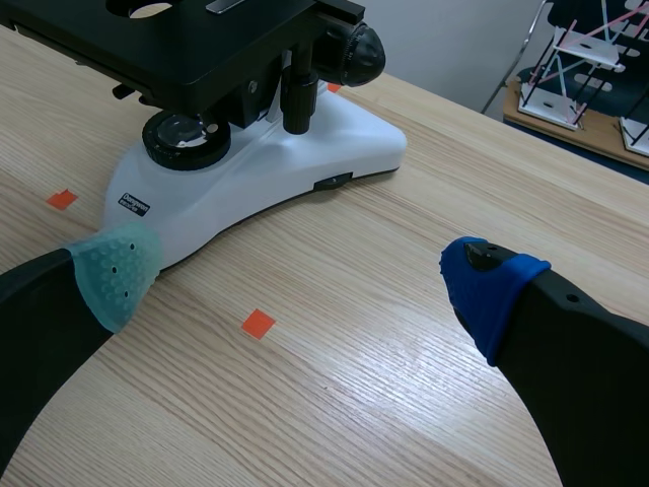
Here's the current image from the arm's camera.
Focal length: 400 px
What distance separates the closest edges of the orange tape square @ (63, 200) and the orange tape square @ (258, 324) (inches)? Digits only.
7.8

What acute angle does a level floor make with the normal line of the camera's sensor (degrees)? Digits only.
55

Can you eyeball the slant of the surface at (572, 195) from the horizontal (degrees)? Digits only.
0

